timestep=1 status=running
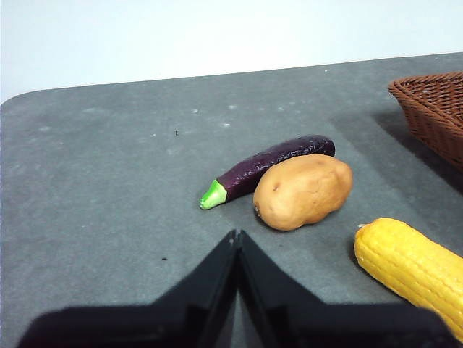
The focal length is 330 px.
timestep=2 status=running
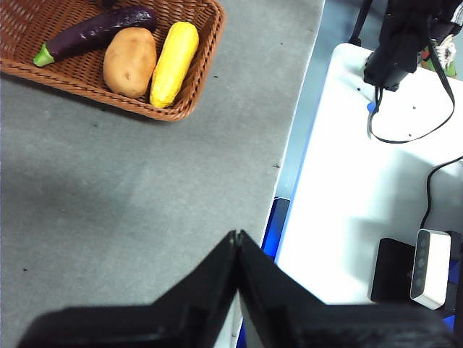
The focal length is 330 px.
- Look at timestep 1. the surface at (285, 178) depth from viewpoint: 28.2 cm
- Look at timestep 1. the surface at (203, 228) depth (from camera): 31.1 cm
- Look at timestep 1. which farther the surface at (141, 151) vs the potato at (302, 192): the surface at (141, 151)
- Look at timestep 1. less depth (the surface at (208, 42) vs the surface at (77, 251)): the surface at (77, 251)
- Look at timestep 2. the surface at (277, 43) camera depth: 52.1 cm
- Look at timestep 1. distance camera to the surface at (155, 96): 62.6 cm
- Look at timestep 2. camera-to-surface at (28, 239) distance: 38.7 cm
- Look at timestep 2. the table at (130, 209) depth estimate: 41.3 cm
